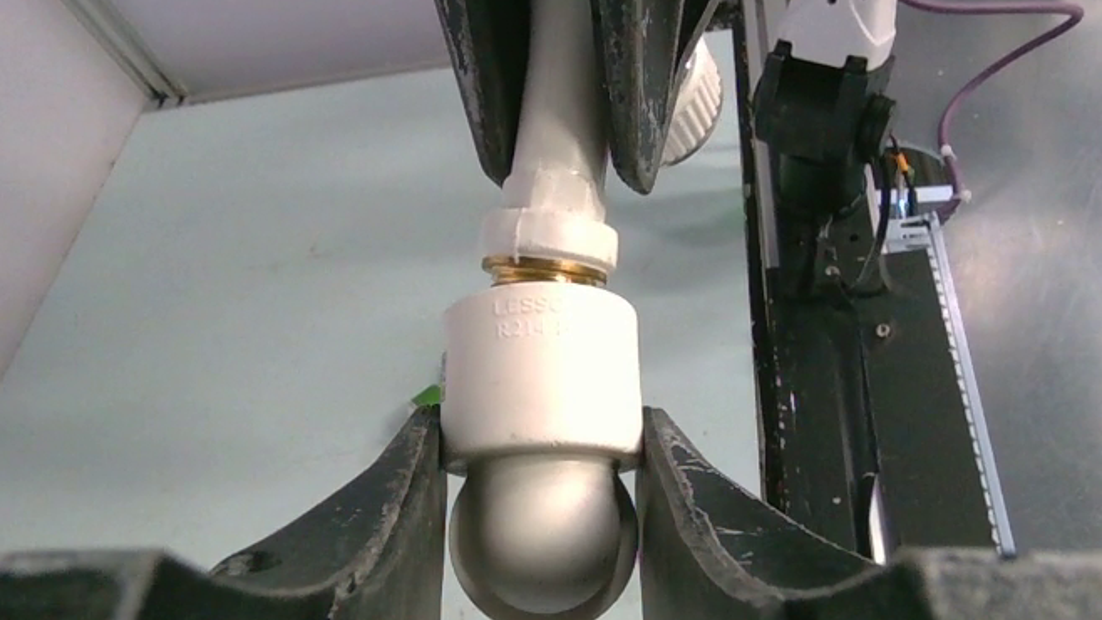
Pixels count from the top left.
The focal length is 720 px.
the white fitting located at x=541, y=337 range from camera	11.9 cm
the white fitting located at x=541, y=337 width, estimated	3.4 cm
